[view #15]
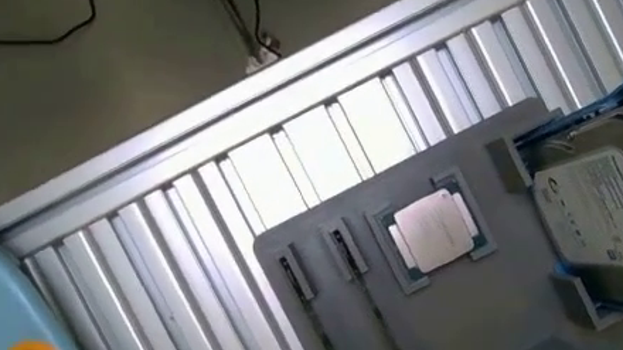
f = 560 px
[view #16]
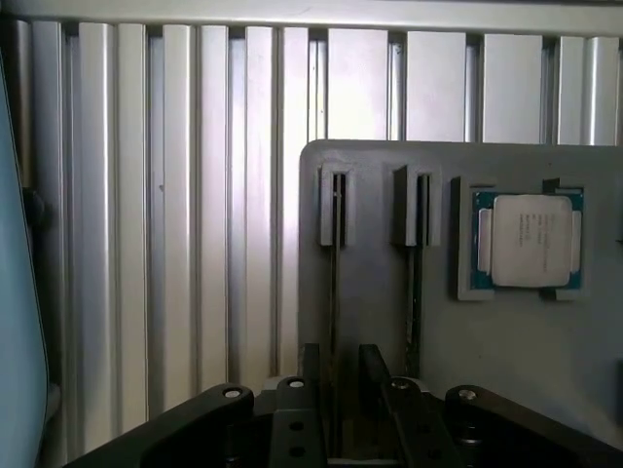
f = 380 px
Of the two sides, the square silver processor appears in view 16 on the right.
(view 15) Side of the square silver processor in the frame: right.
